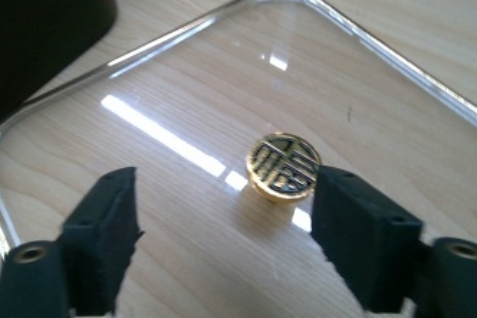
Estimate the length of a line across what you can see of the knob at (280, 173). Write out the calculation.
Actual size: about 3.2 cm
Edge pixels: (273, 199), (291, 133)
Apparent size = sqrt((291 - 273)^2 + (199 - 133)^2) = 68 px
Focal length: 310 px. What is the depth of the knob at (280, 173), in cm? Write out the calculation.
Depth = focal length * actual size / apparent size = 310 * 3.2 / 68 = 14.6 cm
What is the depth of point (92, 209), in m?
0.073
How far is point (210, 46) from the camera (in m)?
0.212
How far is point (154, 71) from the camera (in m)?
0.202
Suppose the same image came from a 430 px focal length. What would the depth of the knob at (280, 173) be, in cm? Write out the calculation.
Depth = focal length * actual size / apparent size = 430 * 3.2 / 68 = 20.2 cm
